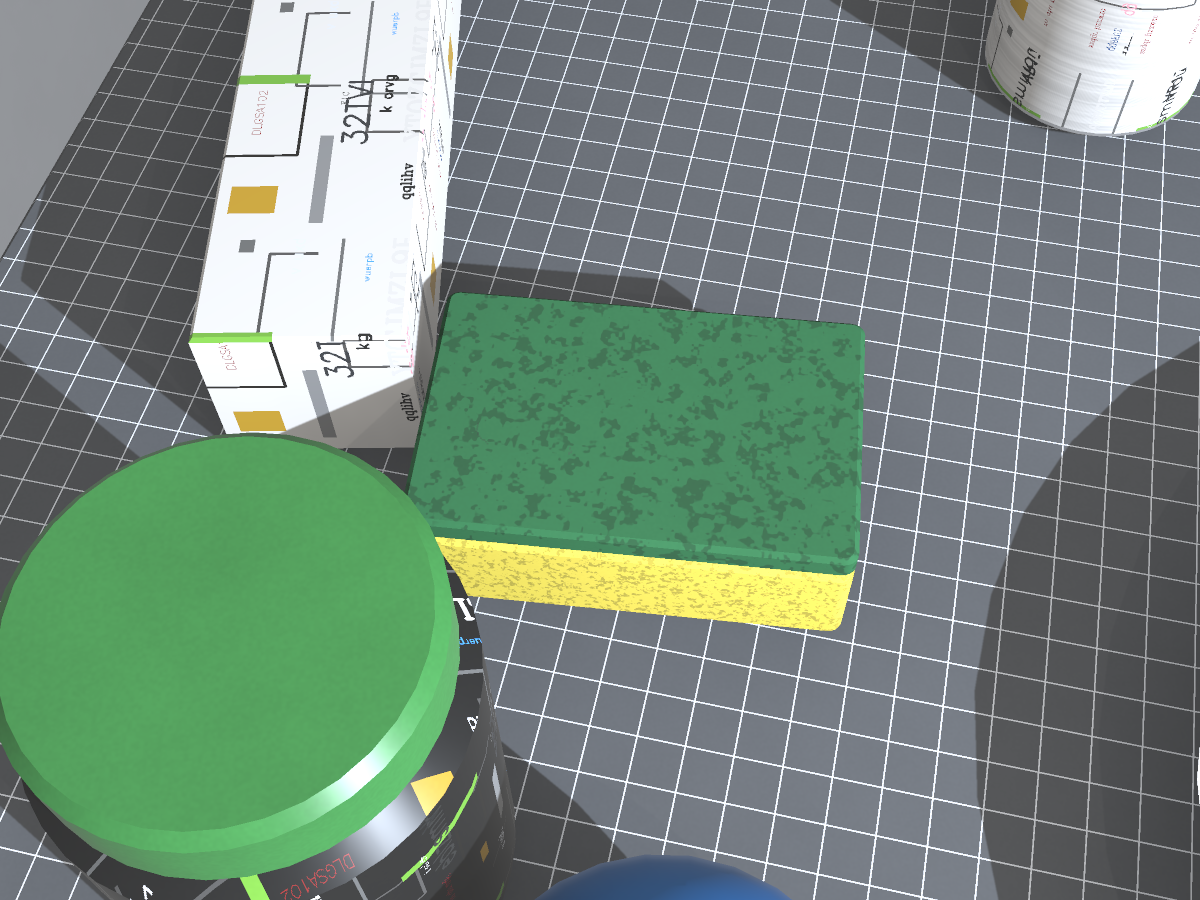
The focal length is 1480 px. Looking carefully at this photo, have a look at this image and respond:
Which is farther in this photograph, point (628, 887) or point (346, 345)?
point (346, 345)

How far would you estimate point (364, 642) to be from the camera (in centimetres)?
19.3

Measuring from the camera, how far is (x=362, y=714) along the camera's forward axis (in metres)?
0.187

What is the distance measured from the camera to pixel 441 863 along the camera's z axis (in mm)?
217

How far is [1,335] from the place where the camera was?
343 mm

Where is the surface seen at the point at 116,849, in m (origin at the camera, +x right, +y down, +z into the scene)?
(-0.060, 0.050, 0.184)

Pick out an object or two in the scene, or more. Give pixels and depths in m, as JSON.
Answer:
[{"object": "sponge", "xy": [645, 458], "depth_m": 0.285}]

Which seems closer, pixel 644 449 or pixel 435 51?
pixel 644 449

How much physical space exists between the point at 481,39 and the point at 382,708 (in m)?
0.250

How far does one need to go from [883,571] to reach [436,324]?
115 mm

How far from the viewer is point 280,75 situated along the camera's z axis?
33.0 centimetres

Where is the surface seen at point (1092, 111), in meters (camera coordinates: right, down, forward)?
(0.119, -0.082, 0.359)

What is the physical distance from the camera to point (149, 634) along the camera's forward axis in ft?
0.636

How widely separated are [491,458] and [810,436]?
62mm

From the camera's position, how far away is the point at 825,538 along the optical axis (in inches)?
10.83

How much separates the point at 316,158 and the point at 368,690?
0.161 metres

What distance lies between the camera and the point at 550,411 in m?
0.292

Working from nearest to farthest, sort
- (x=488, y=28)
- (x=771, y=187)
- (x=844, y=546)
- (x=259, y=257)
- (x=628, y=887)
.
(x=628, y=887) < (x=844, y=546) < (x=259, y=257) < (x=771, y=187) < (x=488, y=28)
